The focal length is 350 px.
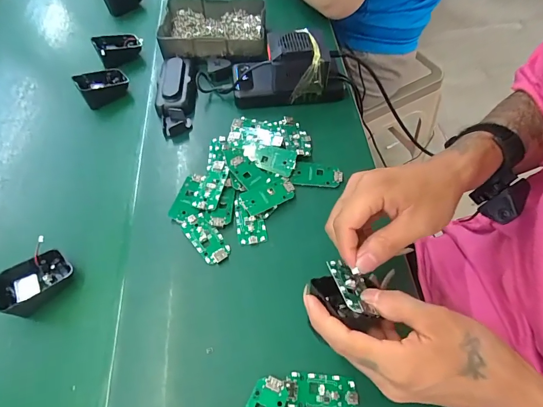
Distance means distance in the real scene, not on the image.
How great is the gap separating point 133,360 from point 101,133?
321 millimetres

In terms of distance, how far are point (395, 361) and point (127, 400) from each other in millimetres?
230

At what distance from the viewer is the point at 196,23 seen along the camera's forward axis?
57.5 cm

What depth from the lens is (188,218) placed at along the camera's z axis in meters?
0.390

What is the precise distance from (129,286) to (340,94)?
0.367 meters

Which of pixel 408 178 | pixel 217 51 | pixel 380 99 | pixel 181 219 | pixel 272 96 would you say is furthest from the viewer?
pixel 380 99

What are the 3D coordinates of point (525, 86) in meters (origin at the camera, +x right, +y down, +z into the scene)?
(0.281, -0.130, 0.385)

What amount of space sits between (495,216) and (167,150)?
38.5 cm

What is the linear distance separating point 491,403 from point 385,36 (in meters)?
0.650

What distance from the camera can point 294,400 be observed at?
11.86 inches

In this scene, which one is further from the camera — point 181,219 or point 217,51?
point 217,51

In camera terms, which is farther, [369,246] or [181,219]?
[181,219]

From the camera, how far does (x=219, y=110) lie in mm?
504

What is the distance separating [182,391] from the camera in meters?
0.305

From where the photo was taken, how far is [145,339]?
332 millimetres

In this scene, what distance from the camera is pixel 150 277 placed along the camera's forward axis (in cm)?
37.0

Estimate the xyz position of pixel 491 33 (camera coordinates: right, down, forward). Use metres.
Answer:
(1.123, -0.867, 1.764)

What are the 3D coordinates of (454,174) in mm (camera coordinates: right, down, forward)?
(150, -24, 286)

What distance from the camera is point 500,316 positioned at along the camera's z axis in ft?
1.214

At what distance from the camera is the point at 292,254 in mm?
383

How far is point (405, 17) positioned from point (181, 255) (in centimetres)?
61.5

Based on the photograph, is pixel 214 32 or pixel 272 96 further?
pixel 214 32

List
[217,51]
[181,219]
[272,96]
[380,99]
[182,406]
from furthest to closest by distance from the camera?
[380,99] → [217,51] → [272,96] → [181,219] → [182,406]
